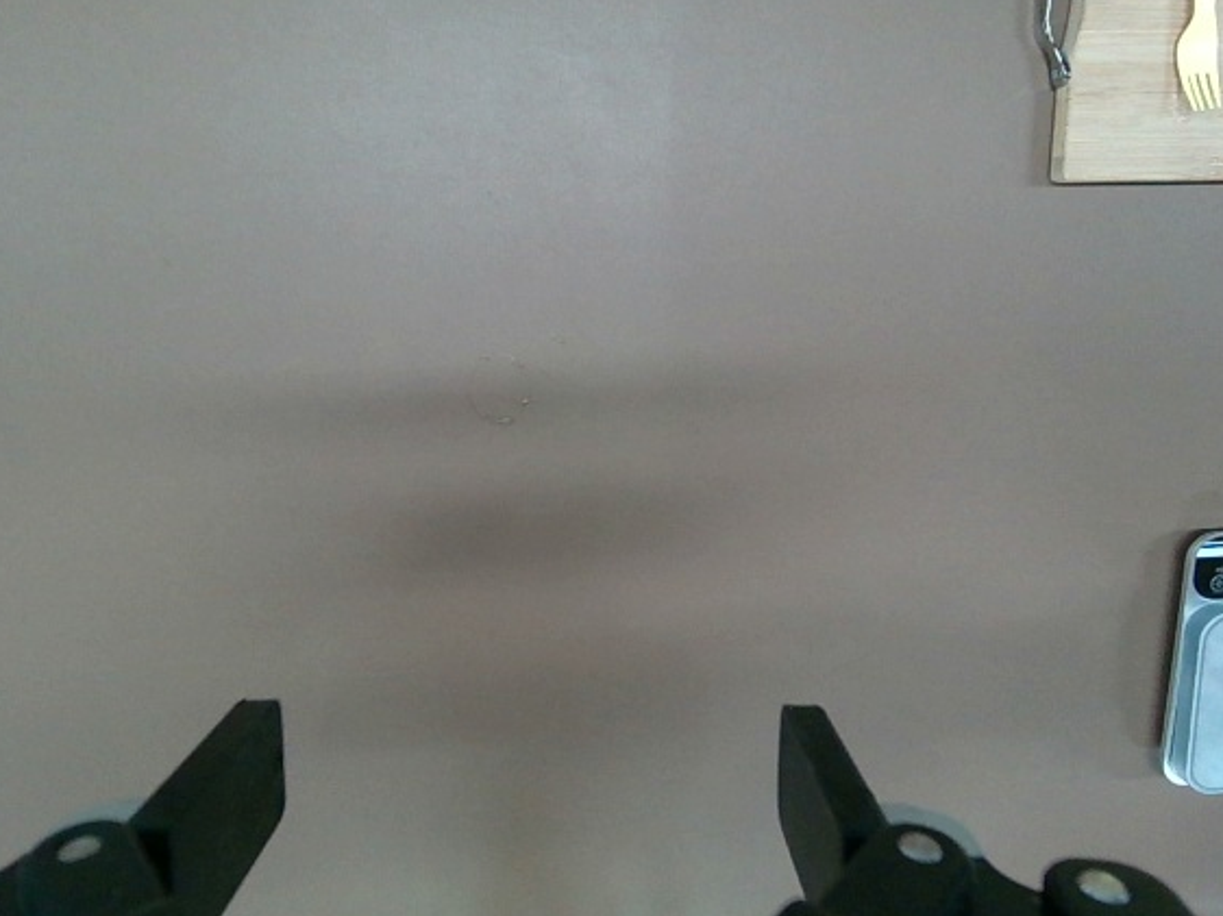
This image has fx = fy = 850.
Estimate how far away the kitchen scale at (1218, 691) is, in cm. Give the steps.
Real span ≈ 19.9 cm
Opposite edges: (1218, 531), (1218, 793)
Span in the image = 793 - 531 = 262 px
Distance from the camera = focal length · real span / span in the image = 850 · 19.9 / 262 = 64.6 cm
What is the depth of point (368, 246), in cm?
52.9
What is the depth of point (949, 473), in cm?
58.8
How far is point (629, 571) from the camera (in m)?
0.587
